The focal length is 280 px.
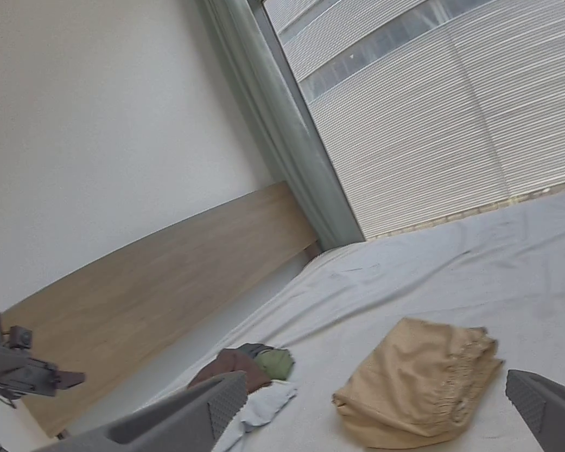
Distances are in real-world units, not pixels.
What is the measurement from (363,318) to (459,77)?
1.09 metres

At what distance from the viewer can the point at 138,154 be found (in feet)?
4.00

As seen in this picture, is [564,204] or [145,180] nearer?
[564,204]

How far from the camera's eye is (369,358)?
18.86 inches

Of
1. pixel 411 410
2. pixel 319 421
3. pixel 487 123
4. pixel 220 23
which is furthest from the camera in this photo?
pixel 220 23

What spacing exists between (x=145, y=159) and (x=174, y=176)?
146mm

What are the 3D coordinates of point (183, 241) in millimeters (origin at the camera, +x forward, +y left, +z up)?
(1194, 412, -62)

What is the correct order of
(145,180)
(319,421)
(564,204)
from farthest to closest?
(145,180) > (564,204) > (319,421)

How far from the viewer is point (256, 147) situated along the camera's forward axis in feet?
5.46

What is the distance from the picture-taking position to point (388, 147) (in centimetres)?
130.3

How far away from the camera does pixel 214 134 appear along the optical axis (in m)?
1.50

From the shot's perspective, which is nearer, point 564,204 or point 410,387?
point 410,387

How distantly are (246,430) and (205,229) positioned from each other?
0.89 m

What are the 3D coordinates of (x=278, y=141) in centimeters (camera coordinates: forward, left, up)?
(151.7, 3.5, 45.2)

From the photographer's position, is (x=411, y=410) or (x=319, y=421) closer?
(x=411, y=410)

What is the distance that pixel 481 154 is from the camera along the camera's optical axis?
3.300 ft

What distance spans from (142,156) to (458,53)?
1445 millimetres

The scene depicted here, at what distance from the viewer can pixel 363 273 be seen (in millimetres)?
1002

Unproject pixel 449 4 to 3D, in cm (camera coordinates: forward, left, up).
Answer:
(88.4, -64.6, 99.5)

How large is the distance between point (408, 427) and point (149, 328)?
0.96 m

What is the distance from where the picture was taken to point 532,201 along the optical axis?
2.532ft

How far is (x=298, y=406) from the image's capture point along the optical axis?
516 millimetres

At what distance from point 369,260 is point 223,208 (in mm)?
713
